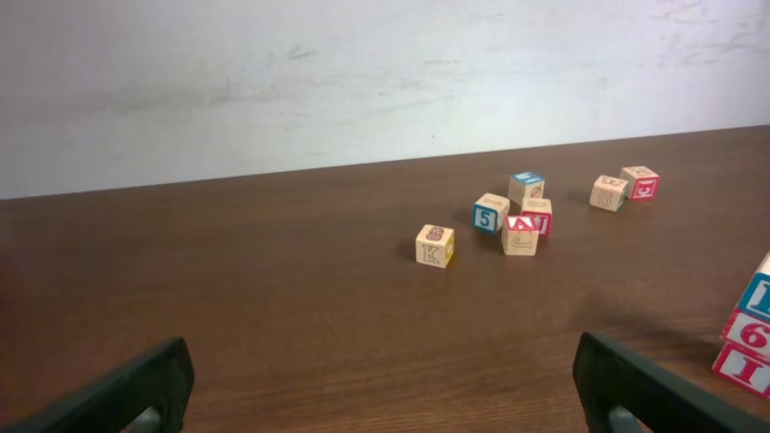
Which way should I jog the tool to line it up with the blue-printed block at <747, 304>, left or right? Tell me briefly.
I'm going with right.
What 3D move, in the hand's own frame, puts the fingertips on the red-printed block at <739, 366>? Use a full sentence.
You'd move 9.2 in to the right, 5.1 in down and 4.6 in forward.
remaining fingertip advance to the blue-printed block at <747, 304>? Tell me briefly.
Looks like 4.7 in.
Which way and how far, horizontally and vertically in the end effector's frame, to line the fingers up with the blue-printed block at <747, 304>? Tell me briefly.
It's 8.7 in to the right and 3.1 in down.
